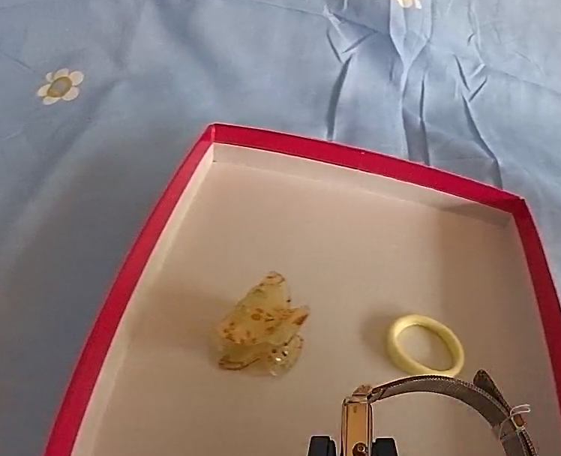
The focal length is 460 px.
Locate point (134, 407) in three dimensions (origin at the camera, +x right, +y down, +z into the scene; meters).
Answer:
(-0.062, 0.070, 0.173)

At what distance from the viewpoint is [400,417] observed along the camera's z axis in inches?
7.08

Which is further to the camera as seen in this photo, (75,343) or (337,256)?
(337,256)

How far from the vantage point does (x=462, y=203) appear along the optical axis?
0.287m

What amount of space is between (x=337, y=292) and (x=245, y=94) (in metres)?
0.233

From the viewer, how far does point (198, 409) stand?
17.6cm

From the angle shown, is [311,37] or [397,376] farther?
[311,37]

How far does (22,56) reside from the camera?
406 mm

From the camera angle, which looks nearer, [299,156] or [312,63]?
[299,156]

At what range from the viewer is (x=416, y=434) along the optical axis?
17.4 cm

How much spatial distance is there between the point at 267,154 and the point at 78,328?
0.151m

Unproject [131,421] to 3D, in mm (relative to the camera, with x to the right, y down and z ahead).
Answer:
(-62, 74, 168)

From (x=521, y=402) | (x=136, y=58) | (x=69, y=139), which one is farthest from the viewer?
(x=136, y=58)

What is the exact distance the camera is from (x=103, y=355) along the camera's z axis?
0.560 feet

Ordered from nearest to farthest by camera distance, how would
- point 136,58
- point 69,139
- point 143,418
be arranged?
point 143,418 < point 69,139 < point 136,58

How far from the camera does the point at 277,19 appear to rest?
402 millimetres

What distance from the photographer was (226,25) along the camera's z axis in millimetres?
400

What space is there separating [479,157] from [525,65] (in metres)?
0.162

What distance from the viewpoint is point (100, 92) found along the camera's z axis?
38.5cm

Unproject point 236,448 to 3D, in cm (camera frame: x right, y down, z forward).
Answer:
(-1.9, 8.4, 16.6)

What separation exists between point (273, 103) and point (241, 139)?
122mm

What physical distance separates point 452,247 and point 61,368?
22.8 centimetres

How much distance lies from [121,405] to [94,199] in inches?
6.28
